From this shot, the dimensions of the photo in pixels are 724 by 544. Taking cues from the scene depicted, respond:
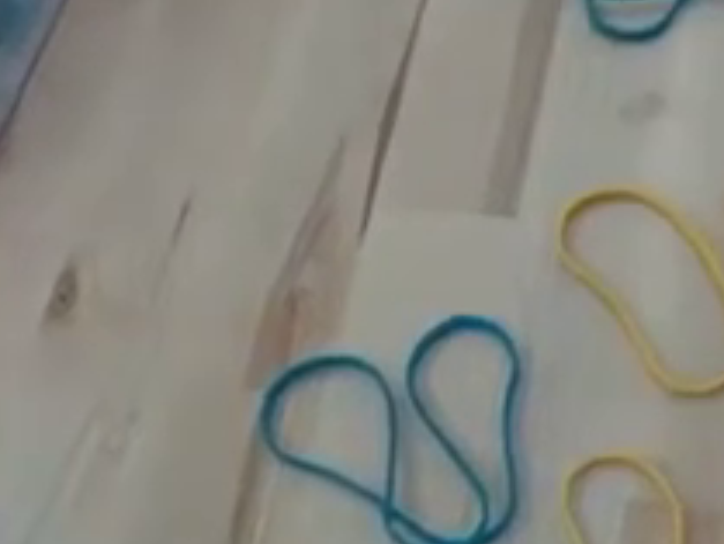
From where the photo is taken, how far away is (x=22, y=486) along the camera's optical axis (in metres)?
0.32

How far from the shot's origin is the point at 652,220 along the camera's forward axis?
1.058 ft

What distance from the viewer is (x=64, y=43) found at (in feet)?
1.30

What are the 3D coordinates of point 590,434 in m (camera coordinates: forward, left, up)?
(0.295, -0.062, -0.044)

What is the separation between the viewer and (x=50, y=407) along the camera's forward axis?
0.33 metres

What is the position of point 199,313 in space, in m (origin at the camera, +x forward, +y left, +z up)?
(0.338, 0.045, -0.013)

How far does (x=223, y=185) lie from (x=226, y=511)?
0.338 feet

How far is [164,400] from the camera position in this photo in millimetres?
326

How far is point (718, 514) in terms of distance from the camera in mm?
277

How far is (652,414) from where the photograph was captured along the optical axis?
294 millimetres

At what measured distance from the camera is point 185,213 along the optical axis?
1.167ft

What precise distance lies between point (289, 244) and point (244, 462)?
0.07 m

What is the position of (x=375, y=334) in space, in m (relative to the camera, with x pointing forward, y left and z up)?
(0.323, -0.005, -0.018)

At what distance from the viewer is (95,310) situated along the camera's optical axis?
346mm

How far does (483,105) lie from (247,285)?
3.55 inches

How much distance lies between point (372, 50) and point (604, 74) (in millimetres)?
74

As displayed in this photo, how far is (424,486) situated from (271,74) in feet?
0.48
